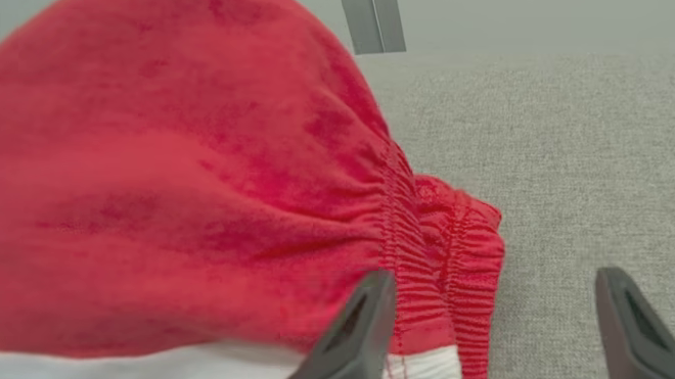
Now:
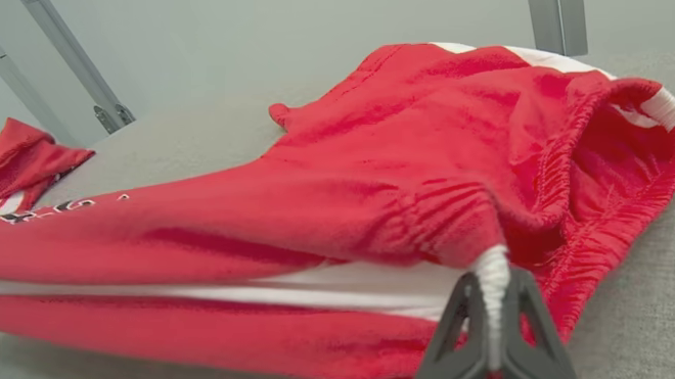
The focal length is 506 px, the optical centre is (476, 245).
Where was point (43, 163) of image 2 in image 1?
out of view
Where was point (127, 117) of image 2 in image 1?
out of view
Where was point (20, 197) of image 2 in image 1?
out of view
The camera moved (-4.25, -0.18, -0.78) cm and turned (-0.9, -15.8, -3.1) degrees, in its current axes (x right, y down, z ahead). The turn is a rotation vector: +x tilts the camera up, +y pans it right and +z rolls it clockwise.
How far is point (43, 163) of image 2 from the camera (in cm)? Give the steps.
Same point in image 1: out of view, so can't triangulate
Estimated depth ≈ 43.8 cm
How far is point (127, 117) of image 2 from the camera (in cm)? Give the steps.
Same point in image 1: out of view, so can't triangulate
Estimated depth ≈ 110.6 cm
